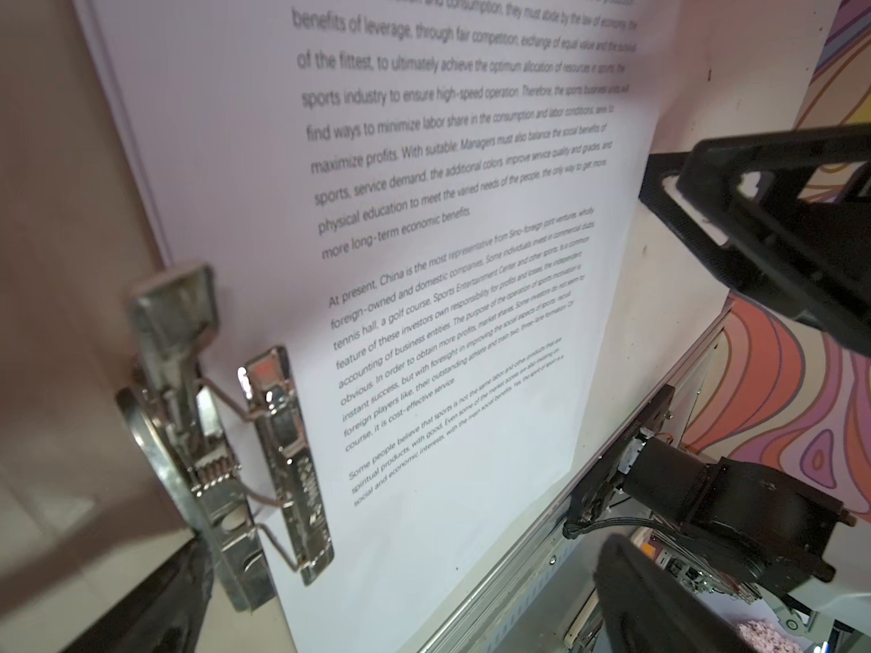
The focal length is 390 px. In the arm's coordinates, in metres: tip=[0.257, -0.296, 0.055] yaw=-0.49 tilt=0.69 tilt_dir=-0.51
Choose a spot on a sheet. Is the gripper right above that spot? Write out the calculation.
Sheet: at (391, 157)
Spot straight below the gripper: (318, 473)
Offset right in the image ≈ 0.031 m
Offset up in the image ≈ 0.082 m
Image right, in the arm's axes = (cos(yaw), sin(yaw)) = (cos(-0.49), sin(-0.49)) = (0.882, -0.471)
Image up, in the arm's axes = (-sin(yaw), cos(yaw)) = (0.471, 0.882)
Move = offset right · image right + offset up · image up = 0.031 · (0.882, -0.471) + 0.082 · (0.471, 0.882) = (0.066, 0.058) m
New position = tip + move = (0.257, -0.296) + (0.066, 0.058) = (0.323, -0.238) m
Distance to move = √(0.066² + 0.058²) = 0.088 m
Lined up (within 0.02 m)? 0.088 ≥ 0.02, so no
